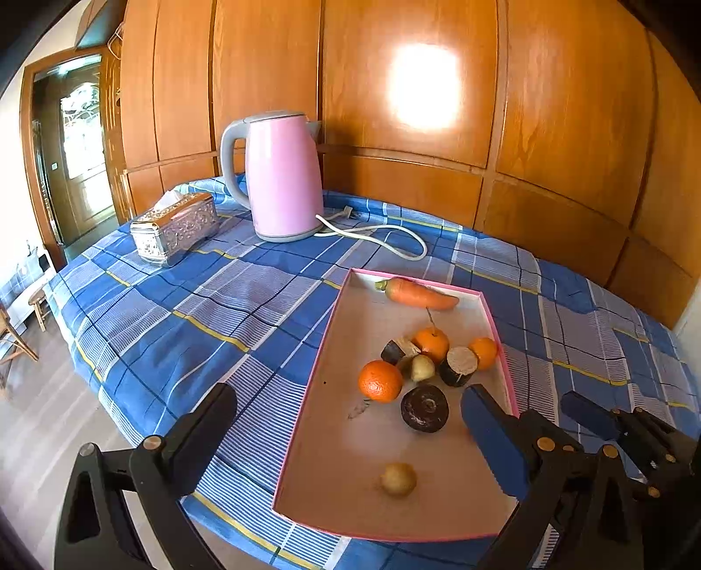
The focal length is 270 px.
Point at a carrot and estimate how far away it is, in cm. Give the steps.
Position in the image: (405, 291)
Edge pixels: (375, 283), (455, 306)
Apparent span = √((455 - 375)² + (306 - 283)²) = 83 px
True span ≈ 11.2 cm
Depth = focal length × true span / apparent span = 270 × 11.2 / 83 = 36.4 cm
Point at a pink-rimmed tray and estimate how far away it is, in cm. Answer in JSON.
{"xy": [329, 489], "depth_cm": 17.0}
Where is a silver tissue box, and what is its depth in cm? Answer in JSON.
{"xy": [164, 234], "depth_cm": 40.2}
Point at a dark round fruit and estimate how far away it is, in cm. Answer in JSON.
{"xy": [424, 404], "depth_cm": 21.1}
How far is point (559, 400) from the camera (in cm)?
23.3
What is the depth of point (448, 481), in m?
0.175
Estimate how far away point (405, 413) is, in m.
0.211
